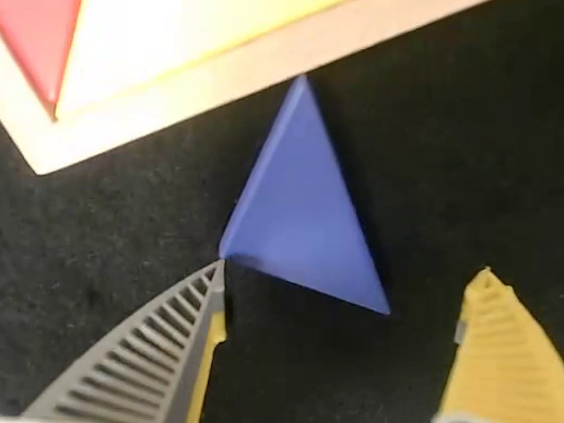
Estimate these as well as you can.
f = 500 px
<question>Report the depth value at the blue triangle at pixel (x=302, y=218). (Unit: cm) No need to be exact. Digits only.</question>
<answer>12</answer>
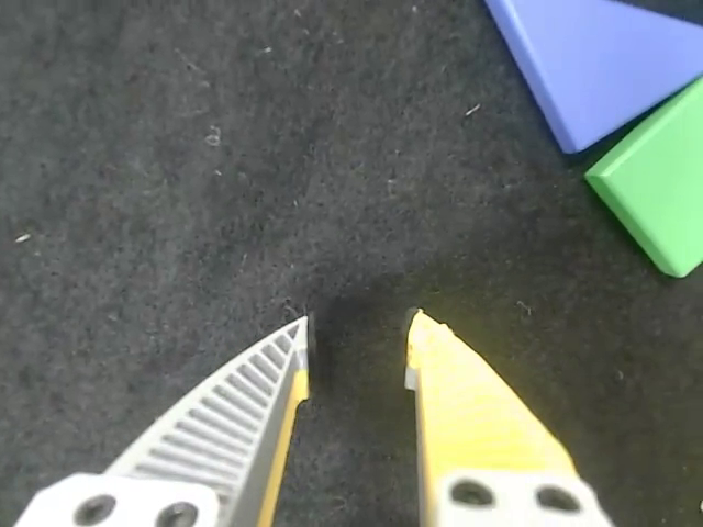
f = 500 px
<question>Report the depth value at the green square at pixel (x=659, y=187). (Unit: cm) No need to be exact. Digits only.</question>
<answer>12</answer>
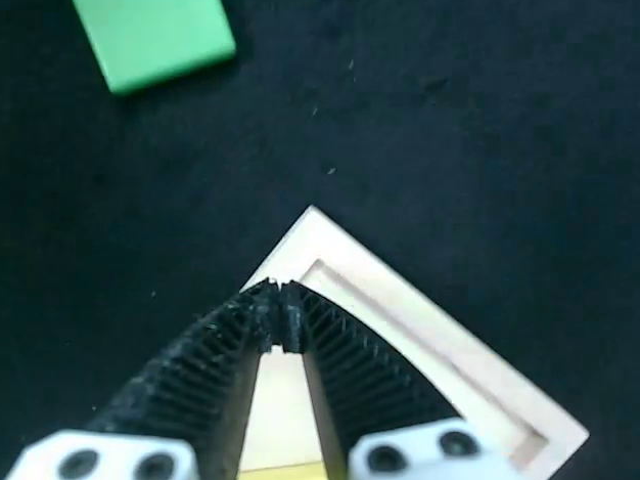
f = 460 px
<question>Report the depth value at the tray at pixel (x=423, y=312). (Unit: cm) No need to be exact. Digits only.</question>
<answer>15</answer>
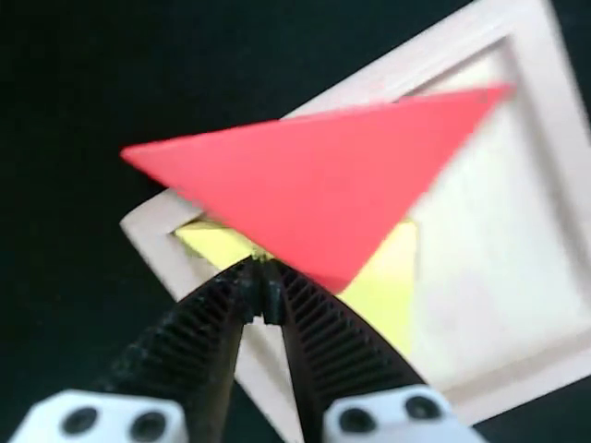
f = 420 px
<question>Report the depth value at the point at (x=349, y=407). (Unit: cm) No need to be exact. Digits only.</question>
<answer>7</answer>
